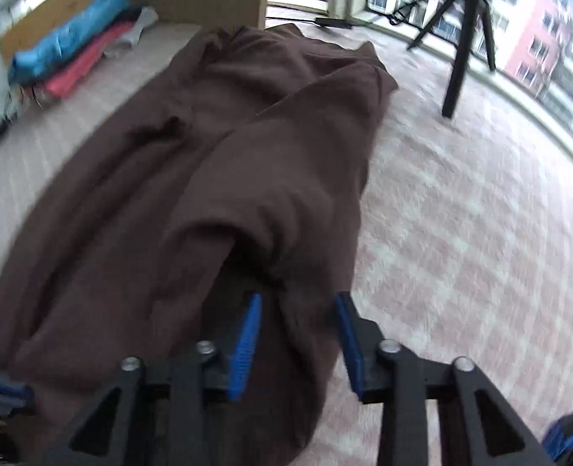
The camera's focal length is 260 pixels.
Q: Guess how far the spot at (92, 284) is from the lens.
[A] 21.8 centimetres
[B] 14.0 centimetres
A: [B] 14.0 centimetres
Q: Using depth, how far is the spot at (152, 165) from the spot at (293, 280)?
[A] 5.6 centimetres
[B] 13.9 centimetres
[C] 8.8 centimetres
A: [B] 13.9 centimetres
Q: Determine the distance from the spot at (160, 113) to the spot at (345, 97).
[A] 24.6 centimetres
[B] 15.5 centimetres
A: [B] 15.5 centimetres
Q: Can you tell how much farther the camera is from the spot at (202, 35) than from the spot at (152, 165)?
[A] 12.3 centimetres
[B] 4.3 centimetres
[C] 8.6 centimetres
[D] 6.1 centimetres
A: [B] 4.3 centimetres
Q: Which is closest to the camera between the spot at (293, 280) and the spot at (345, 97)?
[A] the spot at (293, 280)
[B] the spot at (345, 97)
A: [A] the spot at (293, 280)
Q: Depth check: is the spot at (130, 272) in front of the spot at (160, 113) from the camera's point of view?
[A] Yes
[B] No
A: [A] Yes
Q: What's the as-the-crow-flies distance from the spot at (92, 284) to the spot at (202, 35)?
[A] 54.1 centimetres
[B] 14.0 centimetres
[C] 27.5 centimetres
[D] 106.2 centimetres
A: [C] 27.5 centimetres
